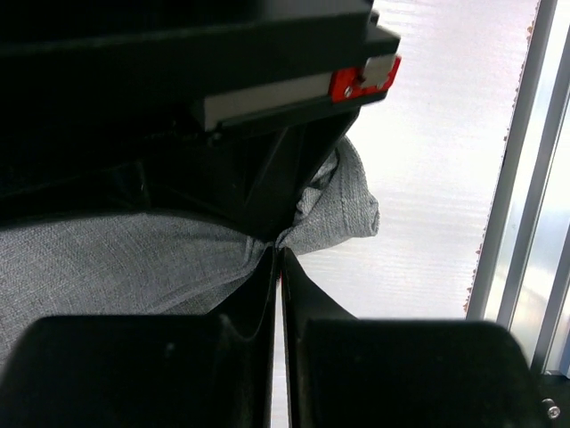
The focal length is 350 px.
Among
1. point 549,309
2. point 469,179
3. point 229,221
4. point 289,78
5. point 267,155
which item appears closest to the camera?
point 289,78

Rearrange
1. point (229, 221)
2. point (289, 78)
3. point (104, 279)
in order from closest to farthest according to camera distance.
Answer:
1. point (289, 78)
2. point (229, 221)
3. point (104, 279)

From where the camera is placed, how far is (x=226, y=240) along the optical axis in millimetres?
158

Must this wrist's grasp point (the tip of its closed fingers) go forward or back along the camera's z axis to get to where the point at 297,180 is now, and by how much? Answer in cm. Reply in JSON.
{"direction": "back", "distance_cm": 2.0}

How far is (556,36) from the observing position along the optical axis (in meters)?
0.169

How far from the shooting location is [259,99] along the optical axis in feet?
0.210

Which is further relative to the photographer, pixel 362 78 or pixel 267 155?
pixel 267 155

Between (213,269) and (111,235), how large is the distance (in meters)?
0.046

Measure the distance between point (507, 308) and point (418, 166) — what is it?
0.100 m

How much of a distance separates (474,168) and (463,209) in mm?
22

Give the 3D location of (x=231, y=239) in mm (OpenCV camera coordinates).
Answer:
(-25, 11, 158)

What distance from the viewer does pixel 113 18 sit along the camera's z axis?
0.143 ft

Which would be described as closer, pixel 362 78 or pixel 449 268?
pixel 362 78

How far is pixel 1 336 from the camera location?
0.506 ft

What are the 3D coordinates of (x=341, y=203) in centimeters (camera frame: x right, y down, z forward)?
(2.3, -0.5, 14.2)

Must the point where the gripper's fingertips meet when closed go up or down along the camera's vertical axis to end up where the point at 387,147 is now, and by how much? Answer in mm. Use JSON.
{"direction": "up", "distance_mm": 51}

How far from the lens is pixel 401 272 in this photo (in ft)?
0.604

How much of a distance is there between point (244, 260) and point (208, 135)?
0.333 feet

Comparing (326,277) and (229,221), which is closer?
(229,221)

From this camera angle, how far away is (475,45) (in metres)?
0.165

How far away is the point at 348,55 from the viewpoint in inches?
2.66

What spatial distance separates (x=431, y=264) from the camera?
7.30 inches

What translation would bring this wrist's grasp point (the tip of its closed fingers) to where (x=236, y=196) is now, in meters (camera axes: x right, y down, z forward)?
(-0.013, -0.025, -0.032)

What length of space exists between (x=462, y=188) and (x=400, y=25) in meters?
0.085

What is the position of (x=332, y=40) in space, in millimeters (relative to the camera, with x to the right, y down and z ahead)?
(8, -31, 62)

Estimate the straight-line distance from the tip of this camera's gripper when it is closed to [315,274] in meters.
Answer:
0.036

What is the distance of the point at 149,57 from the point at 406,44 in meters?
0.149
